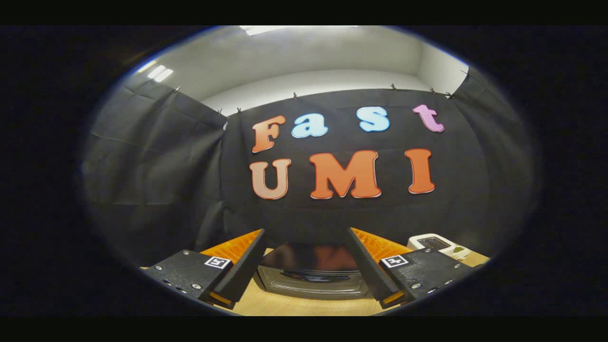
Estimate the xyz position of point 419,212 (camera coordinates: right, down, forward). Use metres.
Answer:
(0.565, 0.203, 0.624)

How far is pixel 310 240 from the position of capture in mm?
791

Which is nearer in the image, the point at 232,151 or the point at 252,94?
the point at 232,151

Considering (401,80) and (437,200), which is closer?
(437,200)

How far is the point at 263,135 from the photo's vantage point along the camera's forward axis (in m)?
0.96

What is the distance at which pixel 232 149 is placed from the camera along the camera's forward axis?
1.04 meters

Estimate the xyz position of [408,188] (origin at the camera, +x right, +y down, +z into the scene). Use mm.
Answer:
(500, 66, 658)

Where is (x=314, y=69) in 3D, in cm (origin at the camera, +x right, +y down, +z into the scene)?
(10.0, -181.7, 175.8)

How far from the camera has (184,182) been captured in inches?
30.25

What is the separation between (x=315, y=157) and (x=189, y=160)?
2.683ft

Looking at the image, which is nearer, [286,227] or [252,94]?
[286,227]

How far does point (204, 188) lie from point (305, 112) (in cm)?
90.7

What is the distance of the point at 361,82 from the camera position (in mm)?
1541

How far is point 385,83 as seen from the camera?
4.841ft

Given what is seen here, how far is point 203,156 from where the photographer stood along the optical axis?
0.91 metres

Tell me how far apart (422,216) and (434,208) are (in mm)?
91

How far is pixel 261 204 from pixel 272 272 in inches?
24.01

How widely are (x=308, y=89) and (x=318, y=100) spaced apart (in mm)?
1053

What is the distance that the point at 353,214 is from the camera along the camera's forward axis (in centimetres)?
73.6

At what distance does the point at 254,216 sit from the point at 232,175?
1.214ft

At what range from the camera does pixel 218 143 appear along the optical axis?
104.3cm

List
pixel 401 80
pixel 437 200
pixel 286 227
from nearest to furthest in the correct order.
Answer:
pixel 437 200 → pixel 286 227 → pixel 401 80

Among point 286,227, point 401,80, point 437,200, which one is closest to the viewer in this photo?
point 437,200
